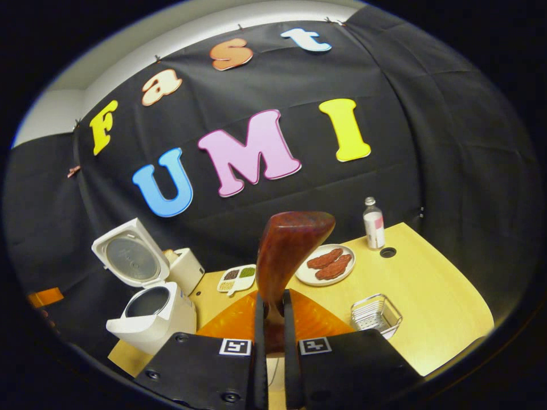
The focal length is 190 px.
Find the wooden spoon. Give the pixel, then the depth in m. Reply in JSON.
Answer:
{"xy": [285, 251], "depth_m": 0.087}

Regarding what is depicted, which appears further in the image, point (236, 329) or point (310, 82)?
point (310, 82)

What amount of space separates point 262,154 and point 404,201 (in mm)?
689

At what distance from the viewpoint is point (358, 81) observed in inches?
22.37

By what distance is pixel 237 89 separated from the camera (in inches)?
23.74

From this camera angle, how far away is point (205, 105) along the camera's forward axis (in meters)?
0.622

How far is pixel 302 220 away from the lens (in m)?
0.088

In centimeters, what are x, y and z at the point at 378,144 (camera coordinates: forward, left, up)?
(64.1, -44.6, 29.2)

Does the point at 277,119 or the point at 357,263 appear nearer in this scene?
the point at 357,263

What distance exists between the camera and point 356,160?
2.184 ft

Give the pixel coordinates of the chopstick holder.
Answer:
(374,314)

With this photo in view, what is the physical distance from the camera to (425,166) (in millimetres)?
596

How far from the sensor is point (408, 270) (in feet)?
1.177

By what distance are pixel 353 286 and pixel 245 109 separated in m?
0.787

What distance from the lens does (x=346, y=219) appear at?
735mm

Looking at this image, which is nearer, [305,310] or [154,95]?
[305,310]

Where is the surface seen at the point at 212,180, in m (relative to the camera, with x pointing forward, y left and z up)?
(0.716, 0.253, 0.114)

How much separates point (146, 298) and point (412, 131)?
4.277 feet

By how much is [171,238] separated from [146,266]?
355 millimetres
